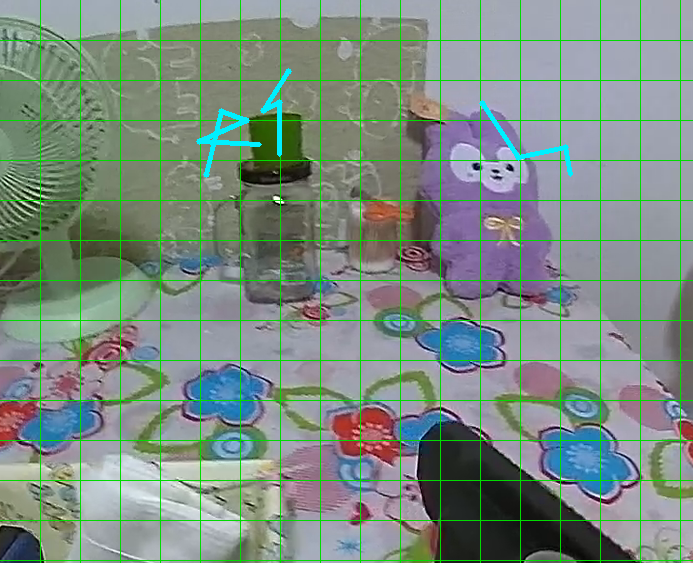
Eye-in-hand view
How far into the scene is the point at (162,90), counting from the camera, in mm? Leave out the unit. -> 638
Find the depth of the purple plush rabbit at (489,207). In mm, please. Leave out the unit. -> 617
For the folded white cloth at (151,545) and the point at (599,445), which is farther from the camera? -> point at (599,445)
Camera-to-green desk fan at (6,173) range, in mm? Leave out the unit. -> 425
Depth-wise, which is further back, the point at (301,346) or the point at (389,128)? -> point at (389,128)
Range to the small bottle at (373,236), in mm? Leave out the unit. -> 662
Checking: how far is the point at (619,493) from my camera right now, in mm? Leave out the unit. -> 368
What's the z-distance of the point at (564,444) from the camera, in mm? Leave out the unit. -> 417
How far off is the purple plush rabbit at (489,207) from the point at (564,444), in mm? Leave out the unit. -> 283
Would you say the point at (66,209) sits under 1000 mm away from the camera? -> Yes
